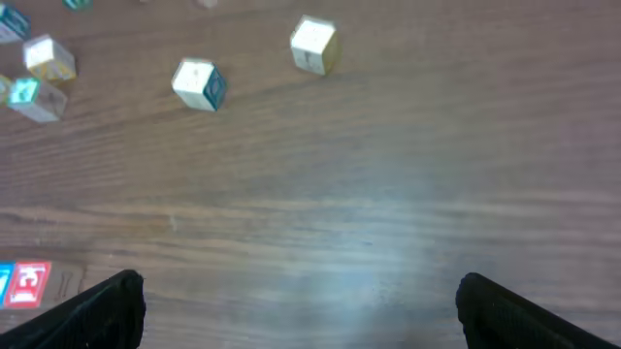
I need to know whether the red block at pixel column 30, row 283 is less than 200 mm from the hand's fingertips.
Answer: nope
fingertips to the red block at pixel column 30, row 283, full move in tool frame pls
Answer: 199 mm left; 94 mm down; 97 mm forward
